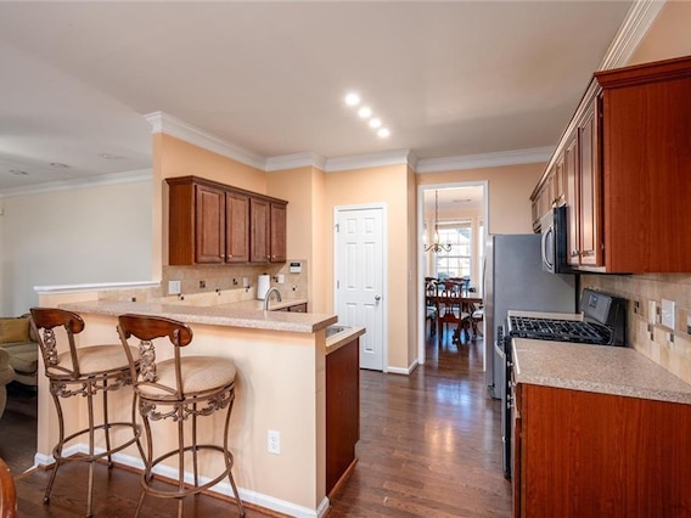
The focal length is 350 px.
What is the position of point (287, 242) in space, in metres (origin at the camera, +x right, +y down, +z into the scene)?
(-0.78, -0.22, 4.75)

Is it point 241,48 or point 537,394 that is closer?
point 537,394

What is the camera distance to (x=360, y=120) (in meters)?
3.46

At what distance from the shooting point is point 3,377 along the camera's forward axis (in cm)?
307

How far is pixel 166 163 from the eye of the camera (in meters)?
3.35

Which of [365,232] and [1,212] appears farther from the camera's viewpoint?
[1,212]

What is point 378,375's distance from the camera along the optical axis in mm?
4393

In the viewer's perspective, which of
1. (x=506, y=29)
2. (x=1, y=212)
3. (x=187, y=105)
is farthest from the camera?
(x=1, y=212)

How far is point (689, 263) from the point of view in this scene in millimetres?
1422

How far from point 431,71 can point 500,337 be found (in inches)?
90.5

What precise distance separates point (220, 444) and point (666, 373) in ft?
7.56

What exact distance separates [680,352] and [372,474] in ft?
5.85

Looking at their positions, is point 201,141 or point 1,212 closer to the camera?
point 201,141

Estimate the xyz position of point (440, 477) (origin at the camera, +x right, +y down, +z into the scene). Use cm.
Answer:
(61, 141, 229)

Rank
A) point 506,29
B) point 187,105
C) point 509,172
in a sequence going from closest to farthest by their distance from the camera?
point 506,29 < point 187,105 < point 509,172

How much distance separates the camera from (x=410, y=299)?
458 cm

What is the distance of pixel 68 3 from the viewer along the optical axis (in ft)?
6.06

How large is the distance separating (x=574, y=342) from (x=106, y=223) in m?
6.40

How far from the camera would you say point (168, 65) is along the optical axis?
2451mm

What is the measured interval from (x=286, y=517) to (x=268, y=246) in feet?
9.93

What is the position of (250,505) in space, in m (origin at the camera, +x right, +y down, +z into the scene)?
(-0.54, 1.39, 1.99)

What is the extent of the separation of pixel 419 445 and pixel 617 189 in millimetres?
2148

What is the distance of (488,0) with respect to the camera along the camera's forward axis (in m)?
1.87
